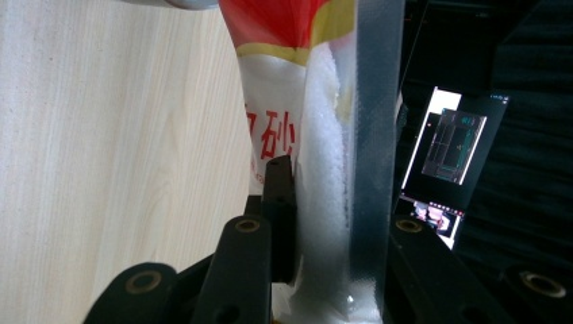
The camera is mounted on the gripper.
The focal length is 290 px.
I want to know how far the spot at [176, 92] is from the camera. I need it in m. -> 0.29
Find the distance between the spot at [441, 30] and the spot at [439, 173]. I need it in m. -> 0.74
What's the depth of the spot at [439, 173] in this frame? I need it in m. -> 1.48
Which object lies further away from the lens, the spot at [254, 246] or the spot at [441, 30]? -> spot at [441, 30]
At what distance from the camera does the spot at [420, 180] appear? I need it in m. -> 1.51
i need the depth for the spot at [429, 153]
I need it in m. -> 1.49
What's the length of the vector from the spot at [254, 246] to the spot at [487, 131]? I need it in m. -> 1.65
